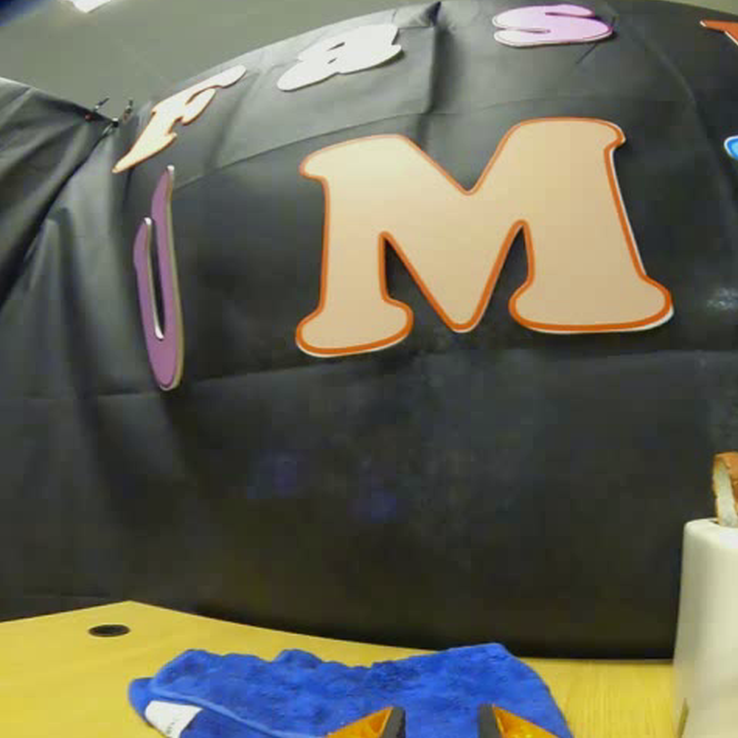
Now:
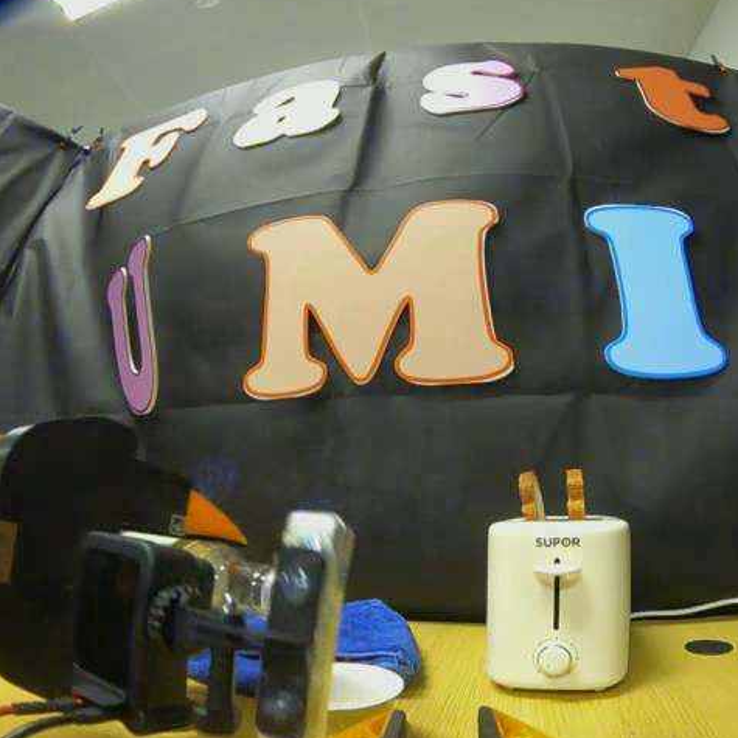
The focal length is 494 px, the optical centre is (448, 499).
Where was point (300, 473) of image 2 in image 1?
[375, 458]
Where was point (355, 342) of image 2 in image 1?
[451, 278]
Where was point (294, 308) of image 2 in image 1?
[365, 238]
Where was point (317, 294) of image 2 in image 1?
[396, 220]
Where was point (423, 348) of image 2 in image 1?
[547, 285]
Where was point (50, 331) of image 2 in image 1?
[71, 305]
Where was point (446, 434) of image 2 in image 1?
[587, 402]
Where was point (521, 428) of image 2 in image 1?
[688, 394]
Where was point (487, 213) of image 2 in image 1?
[608, 131]
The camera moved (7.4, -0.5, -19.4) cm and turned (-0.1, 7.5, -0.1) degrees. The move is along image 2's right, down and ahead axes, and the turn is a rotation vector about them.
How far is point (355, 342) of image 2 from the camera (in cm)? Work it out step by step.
Same point in image 1: (451, 278)
Lens distortion: too large to triangulate
Estimated depth: about 64.0 cm
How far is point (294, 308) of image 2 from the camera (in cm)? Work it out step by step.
Same point in image 1: (365, 238)
Lens distortion: too large to triangulate
Estimated depth: about 64.6 cm
